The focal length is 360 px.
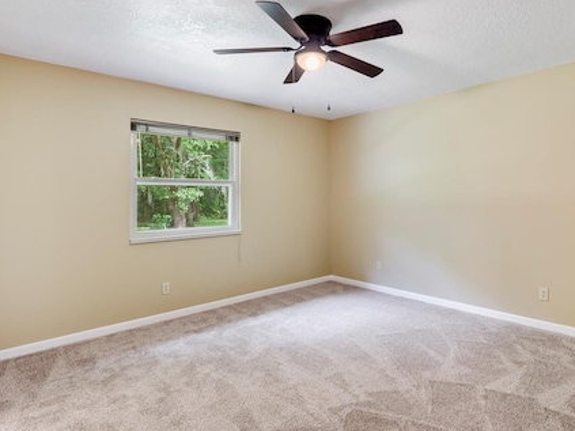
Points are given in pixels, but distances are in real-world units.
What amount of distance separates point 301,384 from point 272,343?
2.41 feet

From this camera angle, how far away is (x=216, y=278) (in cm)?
429

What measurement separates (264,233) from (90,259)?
1.87 metres

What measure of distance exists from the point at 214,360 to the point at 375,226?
2.65 meters

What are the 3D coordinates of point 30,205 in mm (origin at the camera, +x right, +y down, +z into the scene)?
(-2055, -88, 3241)

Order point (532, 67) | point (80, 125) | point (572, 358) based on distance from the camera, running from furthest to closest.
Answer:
point (80, 125)
point (532, 67)
point (572, 358)

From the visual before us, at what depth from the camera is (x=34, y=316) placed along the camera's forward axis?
3.28 meters

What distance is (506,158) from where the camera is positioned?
327 cm

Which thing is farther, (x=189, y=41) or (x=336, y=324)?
(x=336, y=324)

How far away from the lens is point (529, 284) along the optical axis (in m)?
3.15

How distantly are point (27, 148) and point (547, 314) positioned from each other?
15.4 ft

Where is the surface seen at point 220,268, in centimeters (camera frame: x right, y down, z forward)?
(-73, 60, 431)

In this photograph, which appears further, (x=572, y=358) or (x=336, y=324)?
(x=336, y=324)

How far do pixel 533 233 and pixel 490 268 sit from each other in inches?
22.3

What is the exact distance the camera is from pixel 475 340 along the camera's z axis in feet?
9.57

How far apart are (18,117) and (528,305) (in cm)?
472

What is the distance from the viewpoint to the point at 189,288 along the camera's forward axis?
4097mm

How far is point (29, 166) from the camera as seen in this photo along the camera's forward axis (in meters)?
3.22

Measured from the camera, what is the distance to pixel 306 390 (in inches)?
92.8

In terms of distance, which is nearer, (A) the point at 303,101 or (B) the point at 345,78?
(B) the point at 345,78

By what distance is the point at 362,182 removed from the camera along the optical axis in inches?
189

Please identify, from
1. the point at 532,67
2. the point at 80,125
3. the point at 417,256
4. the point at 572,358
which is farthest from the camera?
the point at 417,256

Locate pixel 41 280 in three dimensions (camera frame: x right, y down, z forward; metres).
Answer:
(-1.99, 0.53, 3.30)
